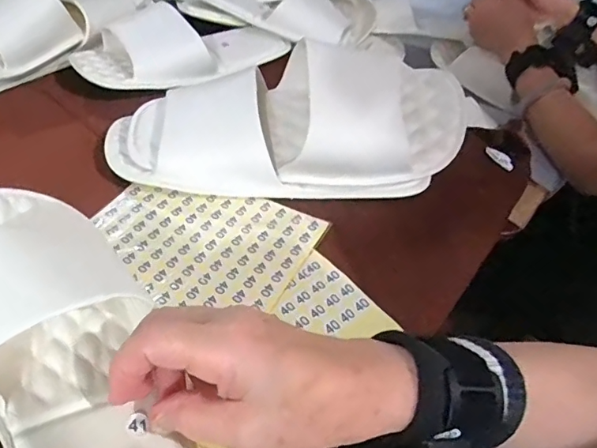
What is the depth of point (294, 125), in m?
0.362
